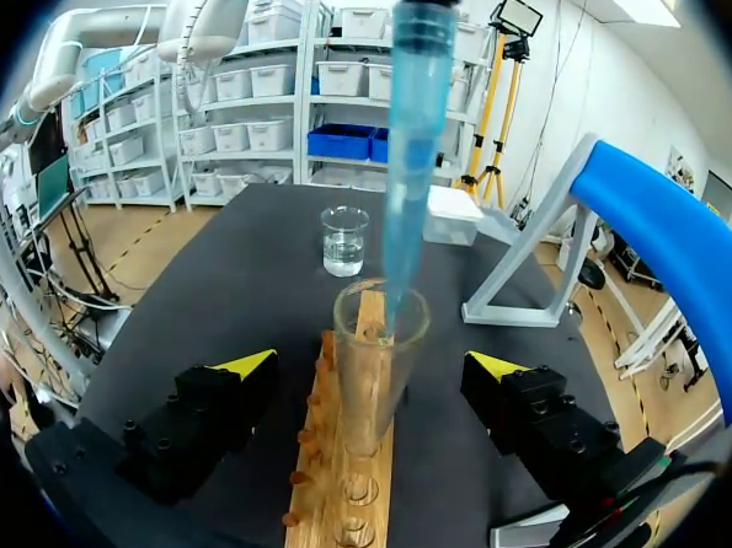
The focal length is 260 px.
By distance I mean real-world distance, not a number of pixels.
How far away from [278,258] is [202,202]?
7.021 feet

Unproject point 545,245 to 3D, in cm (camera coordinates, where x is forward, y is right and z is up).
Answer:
(211.6, 177.5, 27.0)

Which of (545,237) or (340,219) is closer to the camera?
(340,219)

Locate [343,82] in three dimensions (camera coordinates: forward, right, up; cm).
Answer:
(127.1, -14.5, 116.5)

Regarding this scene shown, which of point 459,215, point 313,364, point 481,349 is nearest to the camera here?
point 313,364

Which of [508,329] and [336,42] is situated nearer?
[508,329]

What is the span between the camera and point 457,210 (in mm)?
438

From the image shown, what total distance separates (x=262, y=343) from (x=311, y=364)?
64 mm

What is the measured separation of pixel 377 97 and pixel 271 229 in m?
1.33

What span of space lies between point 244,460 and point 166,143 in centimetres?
305.2

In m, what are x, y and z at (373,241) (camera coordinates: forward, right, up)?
(0.450, 0.013, 0.057)

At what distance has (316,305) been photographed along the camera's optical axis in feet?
1.08

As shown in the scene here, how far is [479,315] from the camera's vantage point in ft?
1.04

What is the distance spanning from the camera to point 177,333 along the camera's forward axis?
0.26 m

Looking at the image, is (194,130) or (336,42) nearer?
(336,42)

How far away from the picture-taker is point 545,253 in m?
1.99

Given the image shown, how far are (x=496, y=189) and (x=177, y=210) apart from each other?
303.5 centimetres

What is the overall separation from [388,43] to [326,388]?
172.4 centimetres

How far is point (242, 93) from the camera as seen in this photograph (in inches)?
55.19

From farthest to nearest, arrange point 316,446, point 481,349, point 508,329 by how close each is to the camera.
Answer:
point 508,329, point 481,349, point 316,446

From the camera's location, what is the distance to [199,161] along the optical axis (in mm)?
2003

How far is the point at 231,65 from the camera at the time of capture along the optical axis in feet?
4.91

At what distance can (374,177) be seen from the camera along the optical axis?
196.1cm
